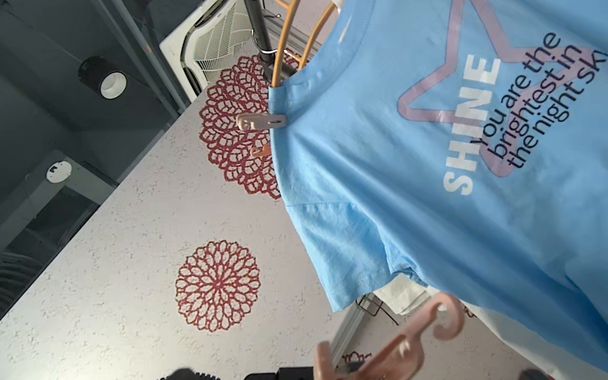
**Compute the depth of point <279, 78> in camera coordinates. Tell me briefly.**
40.4 cm or so.

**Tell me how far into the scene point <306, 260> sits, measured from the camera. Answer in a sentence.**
The camera is 77.0 cm from point <306, 260>.

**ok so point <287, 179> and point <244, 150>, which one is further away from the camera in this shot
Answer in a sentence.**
That's point <244, 150>.

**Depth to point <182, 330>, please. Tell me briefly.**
Maybe 73.7 cm.

